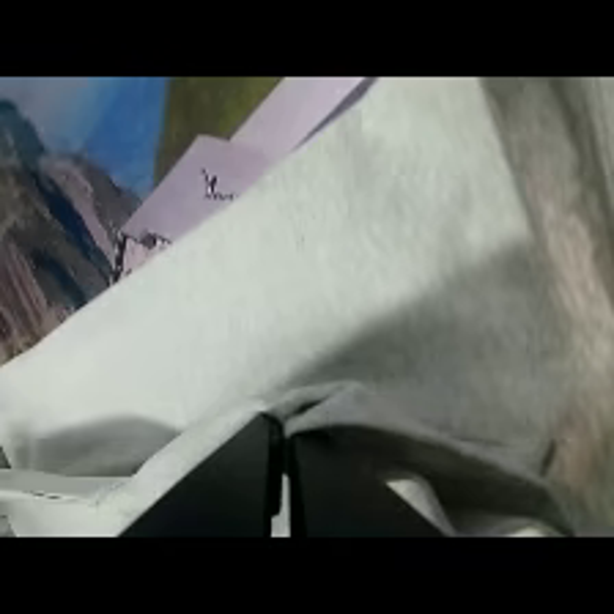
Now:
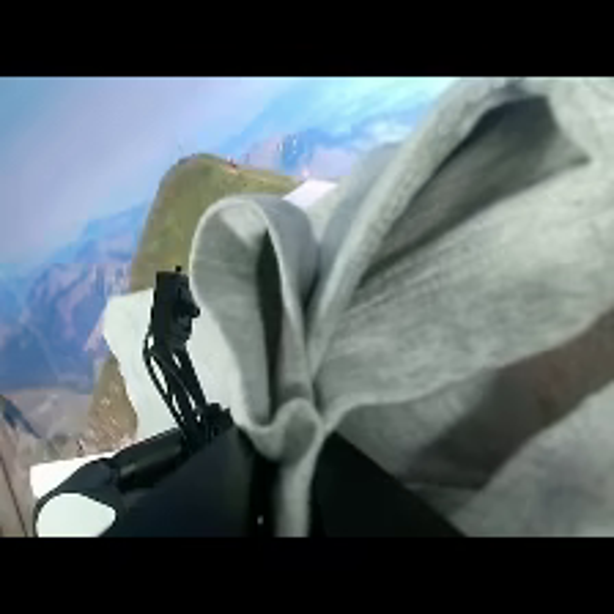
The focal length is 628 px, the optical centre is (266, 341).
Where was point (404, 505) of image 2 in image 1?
on the gripper
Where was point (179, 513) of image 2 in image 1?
on the gripper
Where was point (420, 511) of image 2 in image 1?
on the gripper
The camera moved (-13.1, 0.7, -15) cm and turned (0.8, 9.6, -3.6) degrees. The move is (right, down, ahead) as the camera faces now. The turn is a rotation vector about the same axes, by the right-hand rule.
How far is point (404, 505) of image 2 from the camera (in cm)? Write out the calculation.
Match in image 1: it moves with the camera, so can't triangulate
Depth ~ 13.6 cm
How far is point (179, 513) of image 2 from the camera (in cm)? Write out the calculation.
Match in image 1: it moves with the camera, so can't triangulate
Depth ~ 12.9 cm
